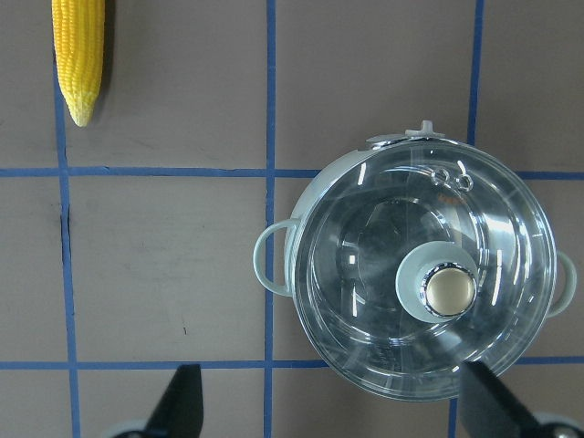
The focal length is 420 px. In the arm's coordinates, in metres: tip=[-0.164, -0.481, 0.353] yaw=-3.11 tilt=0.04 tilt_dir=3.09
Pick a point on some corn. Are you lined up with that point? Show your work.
Corn: at (78, 55)
Spot straight below the gripper: (299, 258)
Error right in the image ~ -0.224 m
Error up in the image ~ 0.200 m
Image right, in the arm's axes = (cos(yaw), sin(yaw)) = (cos(-3.11), sin(-3.11)) = (-1.000, -0.032)
Image up, in the arm's axes = (-sin(yaw), cos(yaw)) = (0.032, -1.000)
Move = error right * image right + error up * image up = -0.224 * (-1.000, -0.032) + 0.200 * (0.032, -1.000) = (0.230, -0.193) m
Target = tip + move = (-0.164, -0.481) + (0.230, -0.193) = (0.066, -0.674) m
Length of the move = sqrt(0.230**2 + (-0.193)**2) = 0.300 m
Lined up (within 0.02 m)? 0.300 >= 0.02, so no
